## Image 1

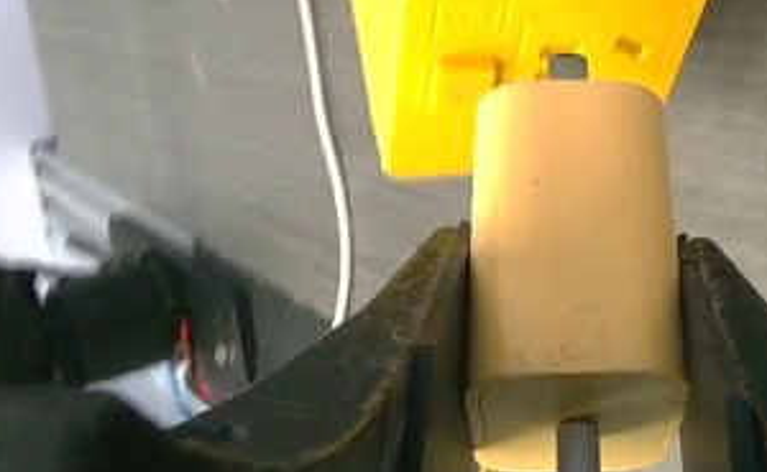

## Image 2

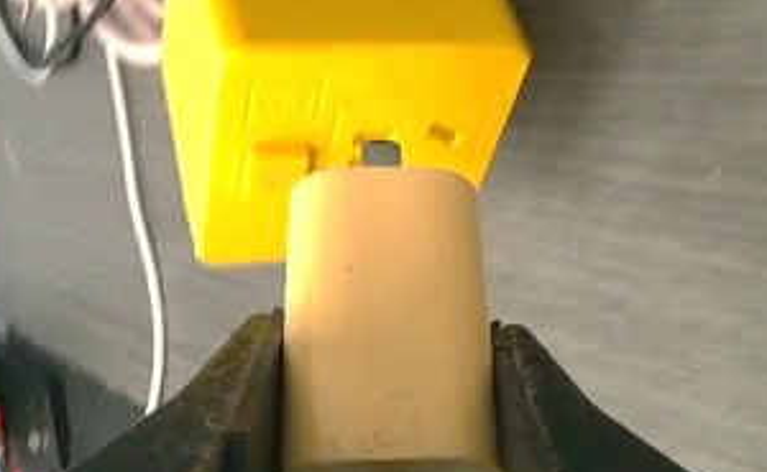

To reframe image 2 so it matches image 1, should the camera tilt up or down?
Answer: down
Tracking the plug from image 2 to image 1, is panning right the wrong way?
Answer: no
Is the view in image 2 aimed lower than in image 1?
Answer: no
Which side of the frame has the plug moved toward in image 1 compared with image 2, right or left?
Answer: right
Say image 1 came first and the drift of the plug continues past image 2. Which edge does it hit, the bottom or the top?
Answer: the bottom
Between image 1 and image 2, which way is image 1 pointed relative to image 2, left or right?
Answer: left
